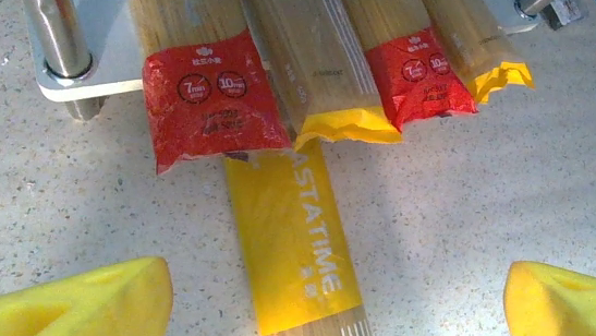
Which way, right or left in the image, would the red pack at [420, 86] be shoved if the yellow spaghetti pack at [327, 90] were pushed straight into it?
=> right
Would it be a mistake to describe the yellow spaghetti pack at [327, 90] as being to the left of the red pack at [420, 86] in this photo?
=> no
